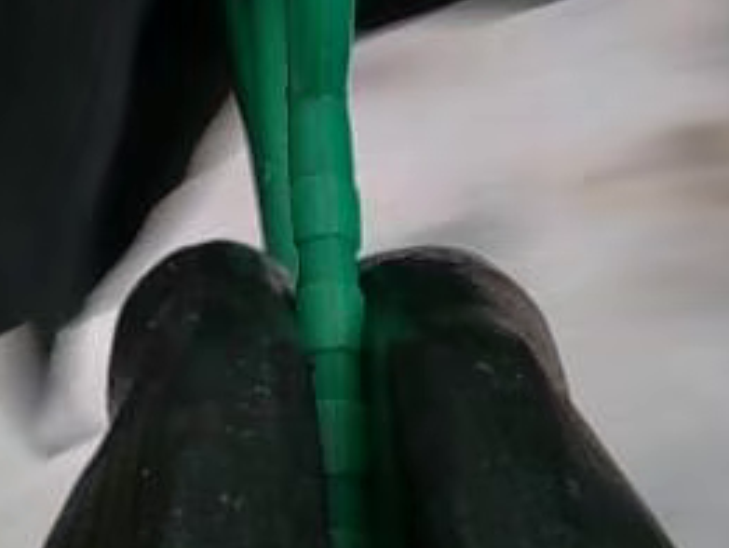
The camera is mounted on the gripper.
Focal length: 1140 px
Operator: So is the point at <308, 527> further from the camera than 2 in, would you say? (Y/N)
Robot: Y.
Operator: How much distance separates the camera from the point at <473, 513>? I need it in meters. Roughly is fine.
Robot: 0.06
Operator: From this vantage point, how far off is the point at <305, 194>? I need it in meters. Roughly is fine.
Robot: 0.09
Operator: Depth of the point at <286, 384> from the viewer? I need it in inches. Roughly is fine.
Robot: 3
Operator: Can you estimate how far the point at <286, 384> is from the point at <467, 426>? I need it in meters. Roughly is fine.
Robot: 0.01
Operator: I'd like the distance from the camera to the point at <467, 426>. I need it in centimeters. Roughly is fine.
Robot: 7
